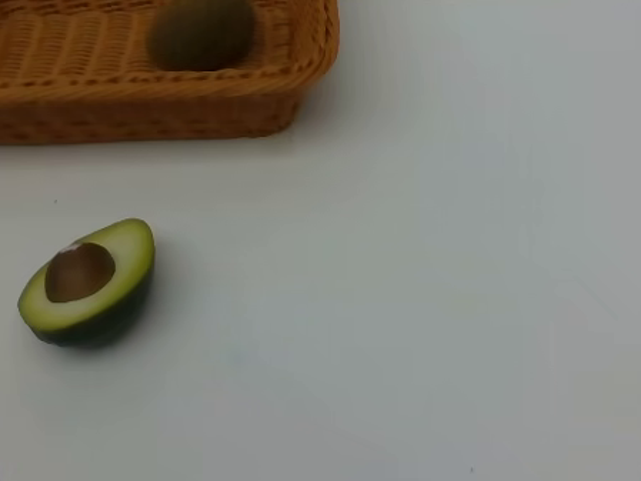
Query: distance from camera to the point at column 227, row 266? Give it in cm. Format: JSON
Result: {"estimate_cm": 48.8}
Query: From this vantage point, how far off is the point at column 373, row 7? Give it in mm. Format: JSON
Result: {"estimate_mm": 648}
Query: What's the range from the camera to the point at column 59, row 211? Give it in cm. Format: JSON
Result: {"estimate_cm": 52.0}
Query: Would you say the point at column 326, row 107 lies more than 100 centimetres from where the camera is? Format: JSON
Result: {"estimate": false}
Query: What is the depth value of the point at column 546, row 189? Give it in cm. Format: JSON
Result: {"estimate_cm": 51.9}
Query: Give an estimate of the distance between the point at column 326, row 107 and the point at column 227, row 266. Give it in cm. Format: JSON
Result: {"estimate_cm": 14.5}
